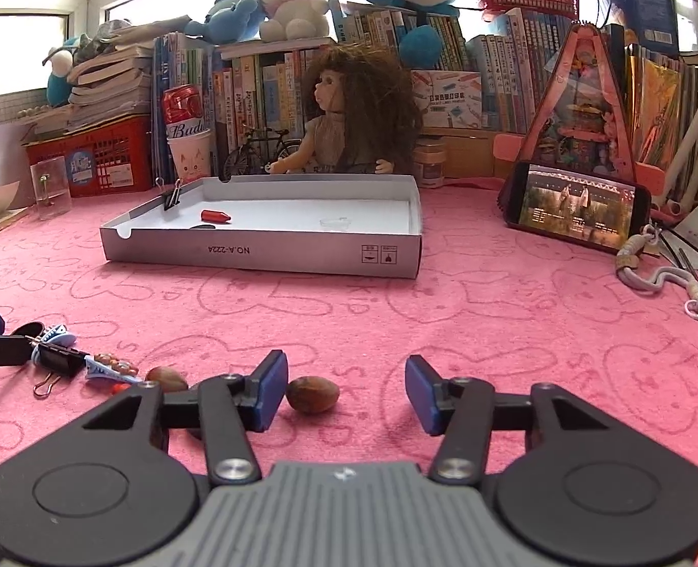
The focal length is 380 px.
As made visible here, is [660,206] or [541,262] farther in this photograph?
[660,206]

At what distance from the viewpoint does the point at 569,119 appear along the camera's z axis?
0.355m

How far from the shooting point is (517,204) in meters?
0.393

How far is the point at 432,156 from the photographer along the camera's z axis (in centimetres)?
54.1

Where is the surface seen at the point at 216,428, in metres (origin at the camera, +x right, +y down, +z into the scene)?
(-0.027, 0.030, 0.070)

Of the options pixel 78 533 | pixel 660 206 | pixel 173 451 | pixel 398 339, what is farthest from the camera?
pixel 660 206

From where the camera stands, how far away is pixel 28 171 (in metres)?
0.644

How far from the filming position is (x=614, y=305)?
0.240m

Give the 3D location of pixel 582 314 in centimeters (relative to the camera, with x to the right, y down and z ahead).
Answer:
(16.7, 2.3, 23.5)

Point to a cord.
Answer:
(657, 276)

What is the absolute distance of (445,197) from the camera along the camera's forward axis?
51.7 centimetres

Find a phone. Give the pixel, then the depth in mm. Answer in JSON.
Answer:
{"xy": [578, 207], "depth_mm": 353}

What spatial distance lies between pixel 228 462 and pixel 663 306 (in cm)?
33.0

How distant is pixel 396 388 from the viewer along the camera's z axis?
18.4cm

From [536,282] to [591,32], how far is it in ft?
0.968

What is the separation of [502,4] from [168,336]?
0.712 meters

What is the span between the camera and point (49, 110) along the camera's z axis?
0.587 meters

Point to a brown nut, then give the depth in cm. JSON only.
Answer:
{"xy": [312, 395], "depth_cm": 16.4}

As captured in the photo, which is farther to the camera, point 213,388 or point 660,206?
point 660,206

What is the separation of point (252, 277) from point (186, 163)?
1.313 feet
